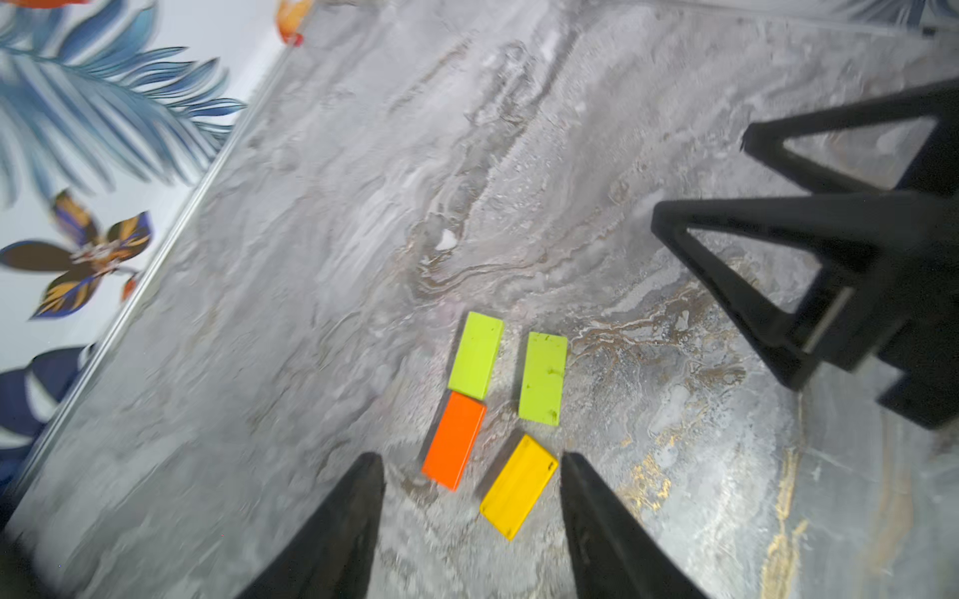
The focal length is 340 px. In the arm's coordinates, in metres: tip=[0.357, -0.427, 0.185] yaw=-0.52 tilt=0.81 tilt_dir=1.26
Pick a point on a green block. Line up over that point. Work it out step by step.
Green block: pixel (544, 371)
Where the gripper would land: (520, 426)
Error right in the picture ≈ 0.021 m
Error up in the picture ≈ 0.037 m
Picture right, in the arm's axes = (cos(yaw), sin(yaw)) = (cos(-0.52), sin(-0.52)) = (0.868, -0.497)
Picture up, in the arm's axes = (-sin(yaw), cos(yaw)) = (0.497, 0.868)
Move = error right × picture right + error up × picture up = 0.021 × (0.868, -0.497) + 0.037 × (0.497, 0.868) = (0.037, 0.022) m
Goal = tip + move = (0.357, -0.427) + (0.037, 0.022) = (0.394, -0.405) m
Length of the move = √(0.037² + 0.022²) = 0.043 m
Lined up before the move (within 0.02 m)? 0.043 ≥ 0.02, so no
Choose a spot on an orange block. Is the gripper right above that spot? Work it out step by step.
Orange block: pixel (461, 421)
Where the gripper would land: (520, 426)
Error right in the picture ≈ -0.044 m
Error up in the picture ≈ 0.004 m
Picture right, in the arm's axes = (cos(yaw), sin(yaw)) = (cos(-0.52), sin(-0.52)) = (0.868, -0.497)
Picture up, in the arm's axes = (-sin(yaw), cos(yaw)) = (0.497, 0.868)
Move = error right × picture right + error up × picture up = -0.044 × (0.868, -0.497) + 0.004 × (0.497, 0.868) = (-0.036, 0.025) m
Goal = tip + move = (0.357, -0.427) + (-0.036, 0.025) = (0.321, -0.402) m
Length of the move = √((-0.036)² + 0.025²) = 0.044 m
Lined up (within 0.02 m)? 0.044 ≥ 0.02, so no
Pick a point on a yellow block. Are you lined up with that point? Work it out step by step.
Yellow block: pixel (507, 504)
Where the gripper would land: (520, 426)
Error right in the picture ≈ -0.010 m
Error up in the picture ≈ -0.047 m
Picture right, in the arm's axes = (cos(yaw), sin(yaw)) = (cos(-0.52), sin(-0.52)) = (0.868, -0.497)
Picture up, in the arm's axes = (-sin(yaw), cos(yaw)) = (0.497, 0.868)
Move = error right × picture right + error up × picture up = -0.010 × (0.868, -0.497) + (-0.047) × (0.497, 0.868) = (-0.032, -0.036) m
Goal = tip + move = (0.357, -0.427) + (-0.032, -0.036) = (0.325, -0.463) m
Length of the move = √((-0.032)² + (-0.036)²) = 0.048 m
Lined up (within 0.02 m)? 0.048 ≥ 0.02, so no
